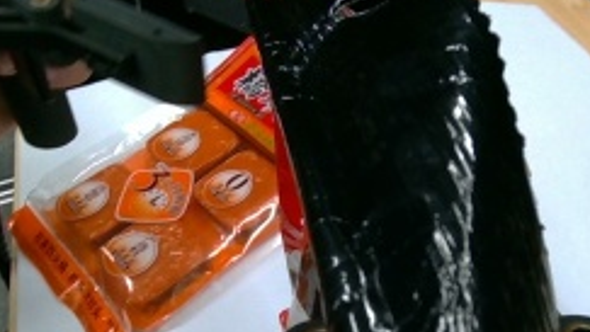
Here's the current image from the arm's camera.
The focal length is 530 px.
What's nearer the camera in this picture, the spot at column 159, row 107 or the spot at column 457, row 175? The spot at column 457, row 175 is closer.
between the spot at column 377, row 175 and the spot at column 229, row 185 which is further from camera The farther one is the spot at column 229, row 185.
Find the depth of the spot at column 382, row 301. Somewhere near 60 mm.
